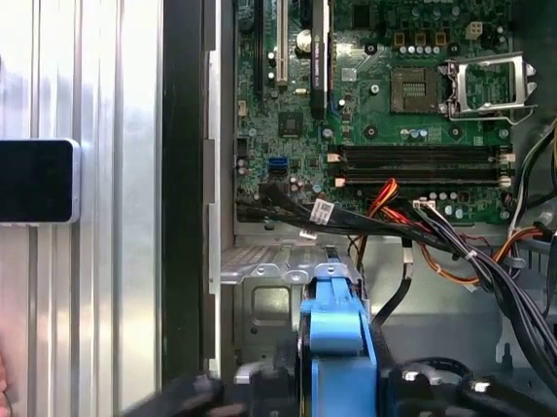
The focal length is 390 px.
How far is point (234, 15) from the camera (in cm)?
34.6
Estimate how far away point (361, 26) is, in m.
0.345
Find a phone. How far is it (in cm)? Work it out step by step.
Location: (40, 169)
Edge pixels: (40, 139), (40, 223)
Span in the image = 223 - 139 = 84 px
Actual span ≈ 7.7 cm
Depth = focal length * actual span / span in the image = 390 * 7.7 / 84 = 35.8 cm
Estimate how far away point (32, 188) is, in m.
0.350
